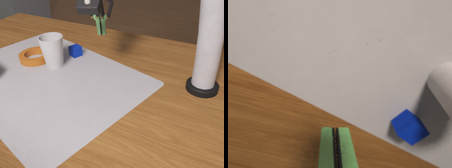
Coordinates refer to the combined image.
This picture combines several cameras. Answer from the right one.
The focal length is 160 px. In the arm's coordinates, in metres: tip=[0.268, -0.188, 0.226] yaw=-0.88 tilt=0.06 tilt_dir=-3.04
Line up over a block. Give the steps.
Block: at (409, 127)
Spot straight below the gripper: (332, 65)
Error right in the picture ≈ 0.126 m
Error up in the picture ≈ -0.088 m
Picture right, in the arm's axes = (cos(yaw), sin(yaw)) = (cos(-0.88), sin(-0.88)) = (0.637, -0.771)
Picture up, in the arm's axes = (-sin(yaw), cos(yaw)) = (0.771, 0.637)
Move = error right × picture right + error up × picture up = 0.126 × (0.637, -0.771) + (-0.088) × (0.771, 0.637) = (0.012, -0.153) m
Target = tip + move = (0.268, -0.188) + (0.012, -0.153) = (0.280, -0.341) m
Length of the move = √(0.012² + (-0.153)²) = 0.153 m
Lined up already (within 0.02 m)? 0.153 ≥ 0.02, so no
